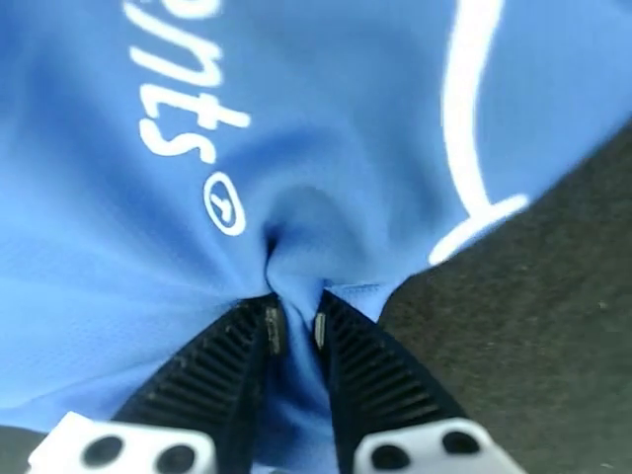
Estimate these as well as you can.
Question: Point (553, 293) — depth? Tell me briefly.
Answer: Point (553, 293) has a depth from the camera of 14 centimetres.

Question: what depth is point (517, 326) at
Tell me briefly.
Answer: The z-distance from the camera to point (517, 326) is 15 centimetres.

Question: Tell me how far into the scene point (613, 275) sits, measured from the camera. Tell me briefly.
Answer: In this image, the depth of point (613, 275) is roughly 13 centimetres.

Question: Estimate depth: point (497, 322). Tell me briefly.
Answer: In this image, the depth of point (497, 322) is roughly 15 centimetres.

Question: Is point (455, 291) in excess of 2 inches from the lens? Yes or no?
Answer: yes

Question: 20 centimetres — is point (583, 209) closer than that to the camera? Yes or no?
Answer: yes

